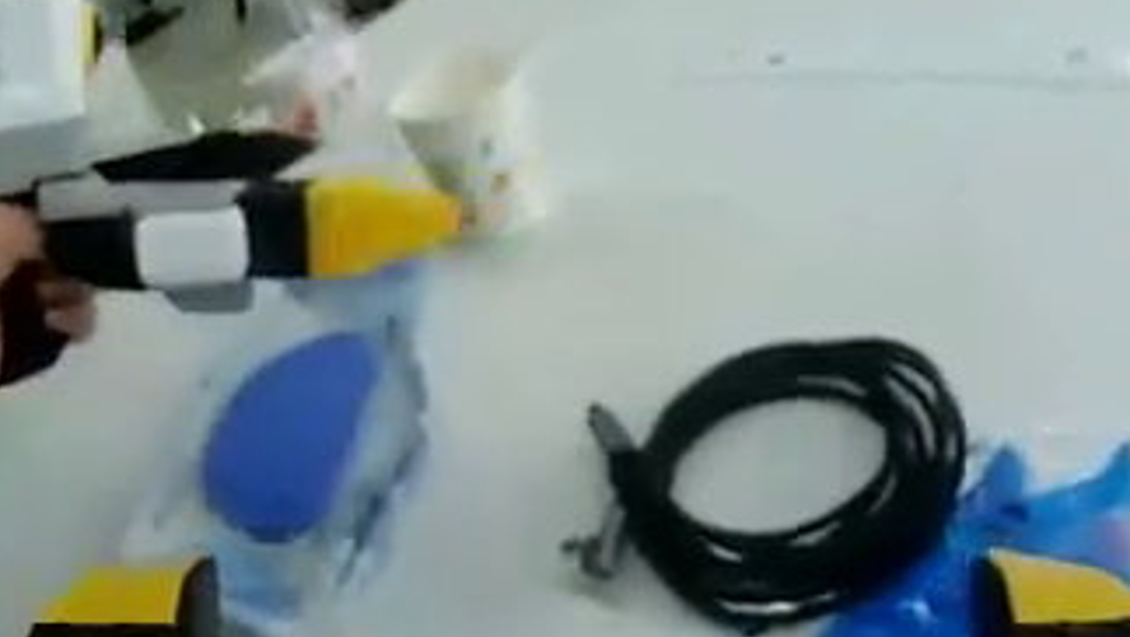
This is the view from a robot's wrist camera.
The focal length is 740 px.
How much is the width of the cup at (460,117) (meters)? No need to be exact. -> That'd be about 0.06 meters.
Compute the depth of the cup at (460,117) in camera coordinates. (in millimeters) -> I'd estimate 330 millimeters.
